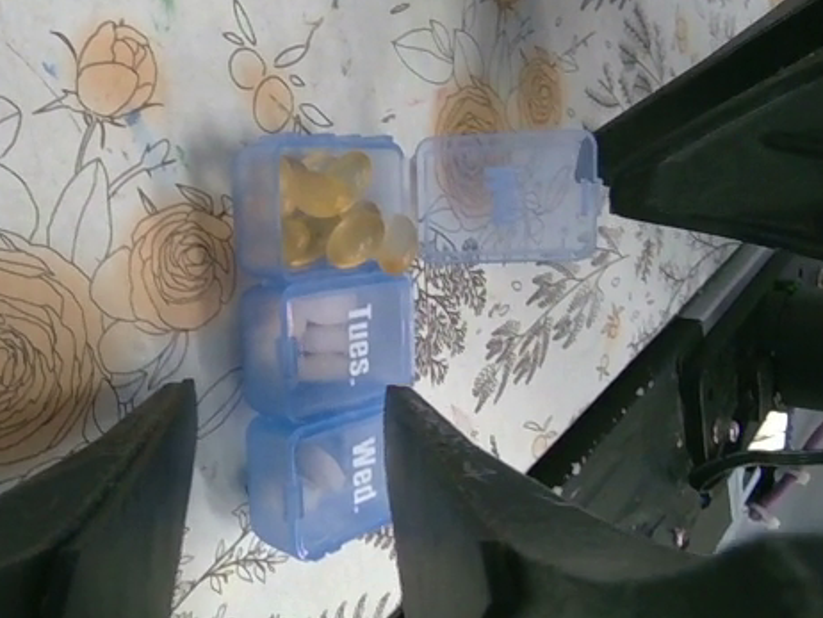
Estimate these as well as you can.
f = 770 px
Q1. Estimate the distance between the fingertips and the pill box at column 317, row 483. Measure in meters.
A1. 0.020 m

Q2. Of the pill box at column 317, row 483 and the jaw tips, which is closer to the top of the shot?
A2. the jaw tips

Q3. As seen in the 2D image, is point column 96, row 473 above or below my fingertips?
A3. below

